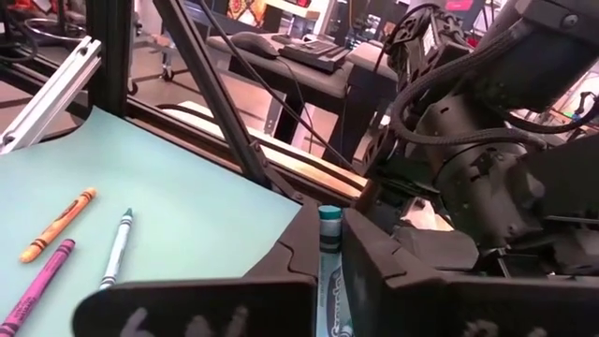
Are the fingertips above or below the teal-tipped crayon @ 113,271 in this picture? The fingertips appear above the teal-tipped crayon @ 113,271 in the picture.
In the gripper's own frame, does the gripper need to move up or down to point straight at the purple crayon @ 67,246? Shift down.
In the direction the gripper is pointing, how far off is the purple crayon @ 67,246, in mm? Estimated 94 millimetres.
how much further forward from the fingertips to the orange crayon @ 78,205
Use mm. Still 136 millimetres.
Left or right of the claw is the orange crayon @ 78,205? The orange crayon @ 78,205? left.
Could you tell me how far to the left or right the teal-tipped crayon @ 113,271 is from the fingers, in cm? Should be 15.0 centimetres to the left.
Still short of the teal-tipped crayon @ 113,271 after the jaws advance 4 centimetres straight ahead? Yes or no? Yes
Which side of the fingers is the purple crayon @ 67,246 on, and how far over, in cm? Estimate: 18.8 centimetres to the left.
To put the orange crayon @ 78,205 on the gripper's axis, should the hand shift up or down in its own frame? Shift down.
